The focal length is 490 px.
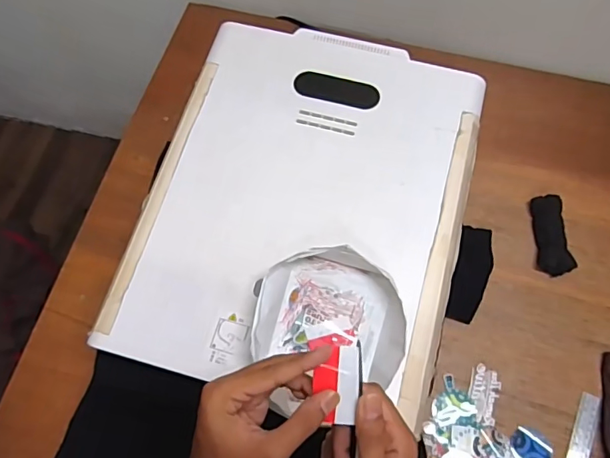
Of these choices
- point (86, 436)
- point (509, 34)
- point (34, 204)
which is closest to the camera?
point (86, 436)

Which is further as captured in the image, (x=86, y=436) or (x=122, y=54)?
(x=122, y=54)

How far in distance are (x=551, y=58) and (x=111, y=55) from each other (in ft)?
4.938

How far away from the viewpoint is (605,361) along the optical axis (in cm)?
72.8

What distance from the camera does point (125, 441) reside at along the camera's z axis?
2.105ft

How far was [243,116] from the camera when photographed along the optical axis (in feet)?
2.277

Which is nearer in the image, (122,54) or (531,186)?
(531,186)

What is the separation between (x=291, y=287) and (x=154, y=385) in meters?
0.238

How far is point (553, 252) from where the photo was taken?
2.525 ft

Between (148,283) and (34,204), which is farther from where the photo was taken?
(34,204)

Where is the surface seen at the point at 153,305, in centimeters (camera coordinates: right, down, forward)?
(-18.5, 9.4, 60.0)

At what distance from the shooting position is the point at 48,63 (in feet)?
5.857

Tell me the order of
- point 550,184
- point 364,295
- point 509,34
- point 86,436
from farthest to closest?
point 509,34 → point 550,184 → point 86,436 → point 364,295

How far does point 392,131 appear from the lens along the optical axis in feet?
2.209

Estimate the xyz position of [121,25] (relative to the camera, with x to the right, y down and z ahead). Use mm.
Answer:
(-685, -760, 1838)

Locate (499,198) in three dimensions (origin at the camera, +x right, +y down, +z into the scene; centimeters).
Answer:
(32.9, -5.2, 83.3)

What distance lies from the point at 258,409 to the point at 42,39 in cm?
181.7

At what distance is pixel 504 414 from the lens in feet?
2.338

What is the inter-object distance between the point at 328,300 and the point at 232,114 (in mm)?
300

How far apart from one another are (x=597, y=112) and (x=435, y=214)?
48.9cm

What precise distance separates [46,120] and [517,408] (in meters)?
1.903

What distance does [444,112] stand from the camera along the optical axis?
0.686m

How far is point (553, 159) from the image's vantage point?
0.877 m
